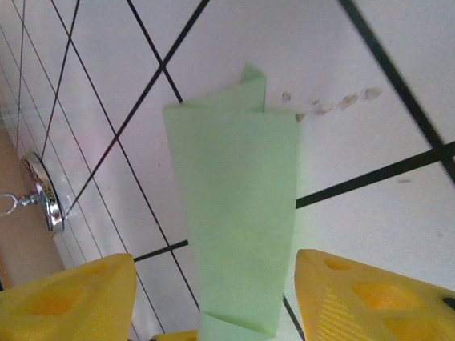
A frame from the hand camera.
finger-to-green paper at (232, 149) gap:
3 in
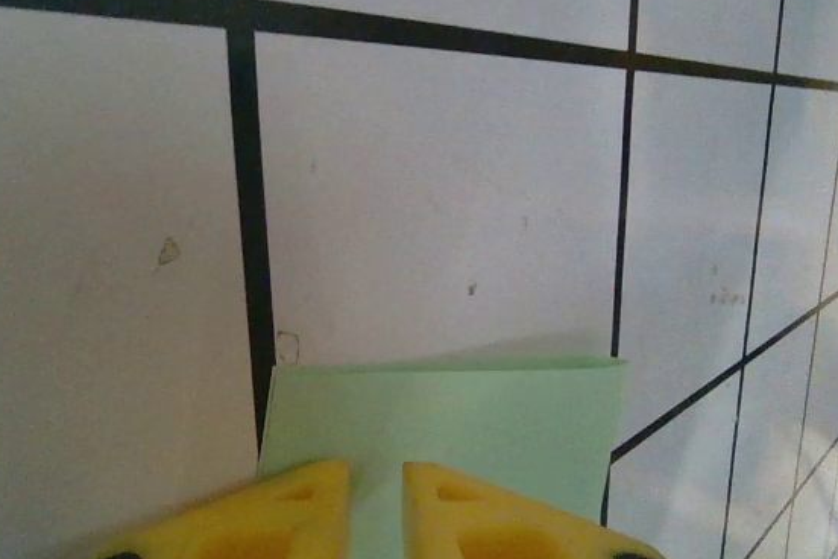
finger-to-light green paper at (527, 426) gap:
2 in
